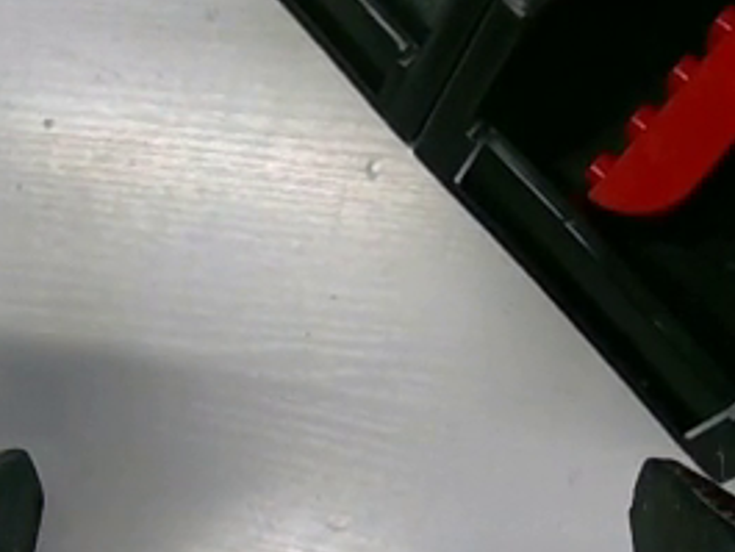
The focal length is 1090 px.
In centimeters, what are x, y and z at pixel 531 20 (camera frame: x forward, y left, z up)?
(24.3, -3.6, 5.6)

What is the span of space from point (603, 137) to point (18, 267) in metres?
0.19

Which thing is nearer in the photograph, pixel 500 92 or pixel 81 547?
pixel 500 92

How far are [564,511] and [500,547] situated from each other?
2.1cm

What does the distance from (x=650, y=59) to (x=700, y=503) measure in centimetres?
21.1

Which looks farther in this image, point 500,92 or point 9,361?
point 9,361

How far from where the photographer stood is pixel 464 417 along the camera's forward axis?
12.50 inches

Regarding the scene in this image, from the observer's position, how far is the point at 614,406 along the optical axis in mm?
308

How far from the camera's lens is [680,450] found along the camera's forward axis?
0.906 ft

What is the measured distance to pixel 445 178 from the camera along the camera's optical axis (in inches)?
11.38

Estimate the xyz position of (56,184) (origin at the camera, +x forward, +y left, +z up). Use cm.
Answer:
(35.0, 9.9, 2.9)

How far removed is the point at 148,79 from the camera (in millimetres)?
346

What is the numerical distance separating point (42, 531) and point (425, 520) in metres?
0.12

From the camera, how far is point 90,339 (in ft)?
1.13

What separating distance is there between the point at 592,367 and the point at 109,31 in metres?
0.18

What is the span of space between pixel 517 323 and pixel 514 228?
4.0cm

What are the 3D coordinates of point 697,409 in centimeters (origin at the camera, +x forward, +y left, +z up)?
(27.0, -8.2, -3.3)

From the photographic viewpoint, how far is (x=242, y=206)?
1.103 feet

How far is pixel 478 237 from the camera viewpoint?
32.0cm

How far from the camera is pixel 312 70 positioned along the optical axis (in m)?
0.33
